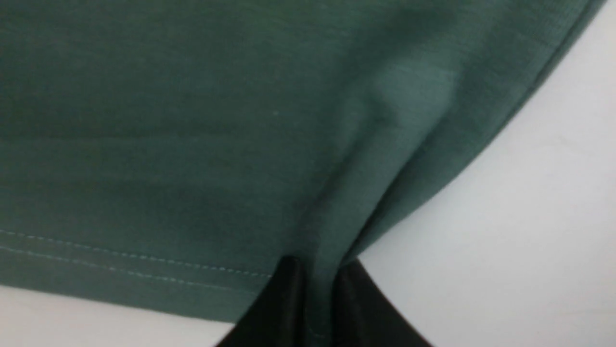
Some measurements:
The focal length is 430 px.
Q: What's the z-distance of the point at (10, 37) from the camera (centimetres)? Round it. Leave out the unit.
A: 10
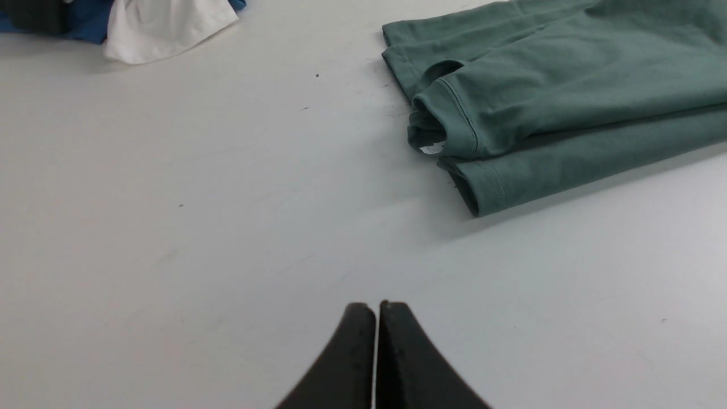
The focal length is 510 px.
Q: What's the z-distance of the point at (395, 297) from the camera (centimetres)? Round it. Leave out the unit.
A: 35
